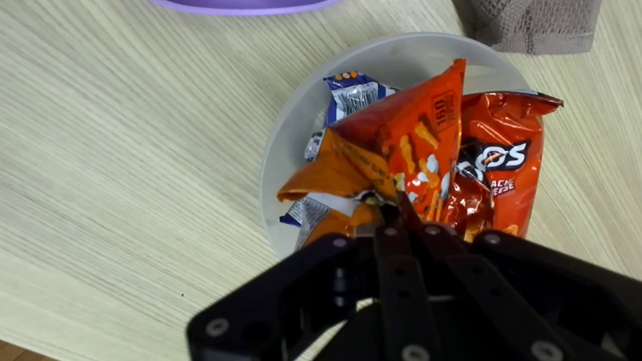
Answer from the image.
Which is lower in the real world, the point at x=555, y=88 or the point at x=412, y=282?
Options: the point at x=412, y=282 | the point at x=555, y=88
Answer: the point at x=555, y=88
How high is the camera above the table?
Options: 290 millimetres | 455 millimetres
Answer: 290 millimetres
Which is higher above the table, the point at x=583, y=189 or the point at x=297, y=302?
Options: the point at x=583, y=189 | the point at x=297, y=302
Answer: the point at x=297, y=302
